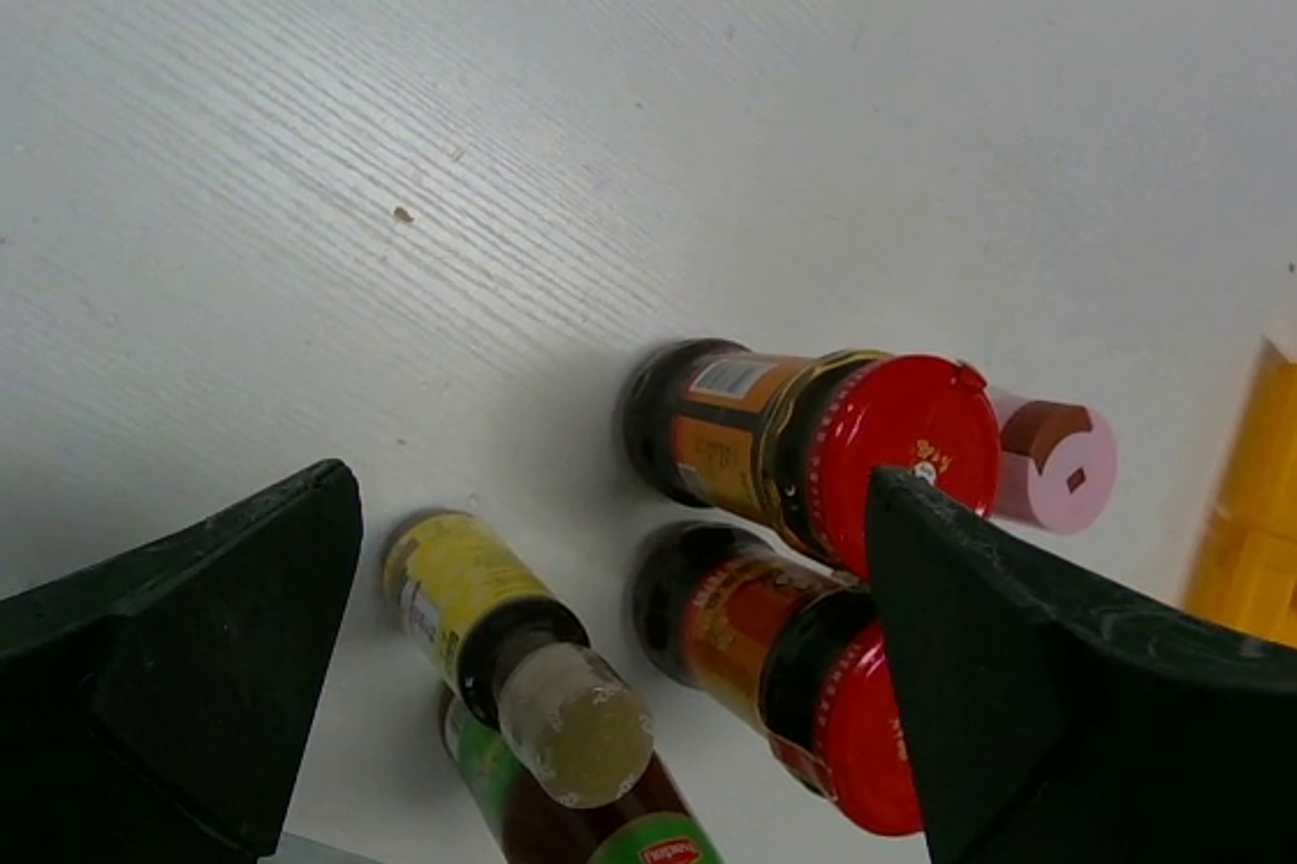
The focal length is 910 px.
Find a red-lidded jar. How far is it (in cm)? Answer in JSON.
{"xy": [774, 441], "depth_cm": 26.2}
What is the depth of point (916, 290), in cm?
41.7
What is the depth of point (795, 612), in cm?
28.6
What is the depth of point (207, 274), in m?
0.290
